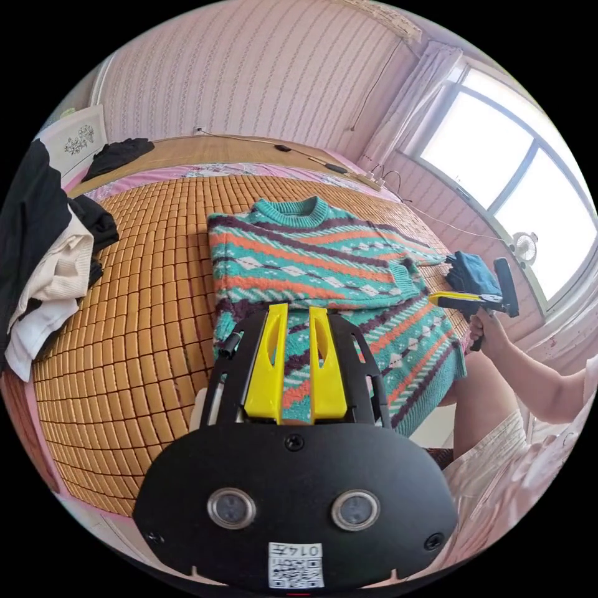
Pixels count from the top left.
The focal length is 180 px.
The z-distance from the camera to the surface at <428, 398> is twenty-eight centimetres.
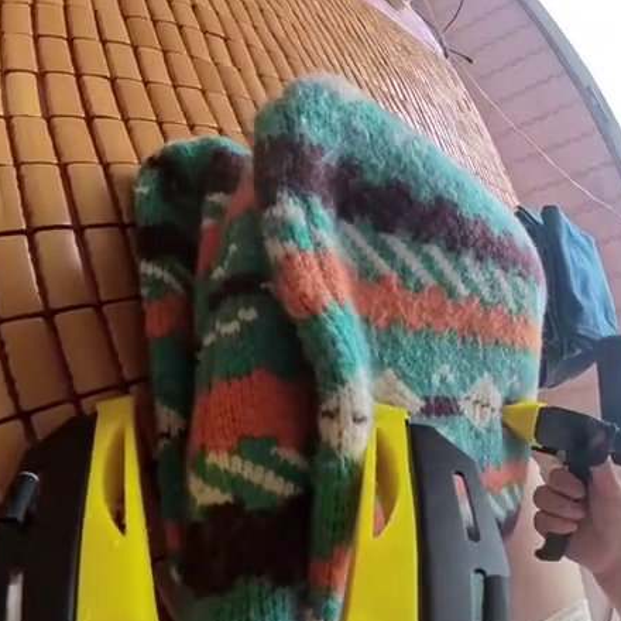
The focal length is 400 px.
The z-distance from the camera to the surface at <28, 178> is seventeen centimetres.
